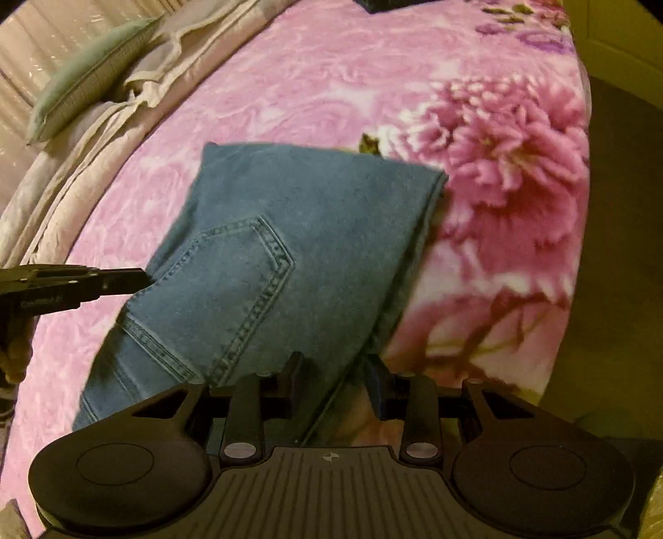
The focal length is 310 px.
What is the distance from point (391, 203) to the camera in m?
0.196

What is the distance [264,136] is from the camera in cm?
33.7

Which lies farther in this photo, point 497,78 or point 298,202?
point 497,78

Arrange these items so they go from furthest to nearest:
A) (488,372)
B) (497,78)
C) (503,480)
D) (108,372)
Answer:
(497,78) → (108,372) → (488,372) → (503,480)

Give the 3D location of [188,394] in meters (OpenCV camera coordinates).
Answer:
(-0.041, 0.030, 0.079)

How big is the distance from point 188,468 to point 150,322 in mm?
165

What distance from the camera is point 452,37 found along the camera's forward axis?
0.334 m

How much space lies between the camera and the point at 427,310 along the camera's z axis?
18.0 centimetres

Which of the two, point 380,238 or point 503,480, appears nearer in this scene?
point 503,480

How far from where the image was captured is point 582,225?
16.6 centimetres

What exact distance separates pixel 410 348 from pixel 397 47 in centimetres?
44.3

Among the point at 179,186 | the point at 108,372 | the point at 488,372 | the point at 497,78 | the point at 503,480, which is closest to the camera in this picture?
the point at 503,480

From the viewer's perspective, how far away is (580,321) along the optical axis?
0.147m

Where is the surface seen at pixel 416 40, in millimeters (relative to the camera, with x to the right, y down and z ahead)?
(132, -385, 355)

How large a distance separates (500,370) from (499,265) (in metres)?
0.066

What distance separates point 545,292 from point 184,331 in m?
0.224

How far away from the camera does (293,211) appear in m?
0.219

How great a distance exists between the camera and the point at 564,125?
0.202 metres

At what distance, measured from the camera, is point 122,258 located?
34.8 centimetres

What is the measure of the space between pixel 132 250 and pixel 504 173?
1.378 feet

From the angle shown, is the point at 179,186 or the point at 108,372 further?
the point at 179,186

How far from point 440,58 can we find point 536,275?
0.331 m

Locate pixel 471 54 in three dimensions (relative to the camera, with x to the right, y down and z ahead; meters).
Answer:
(0.189, -0.316, 0.297)
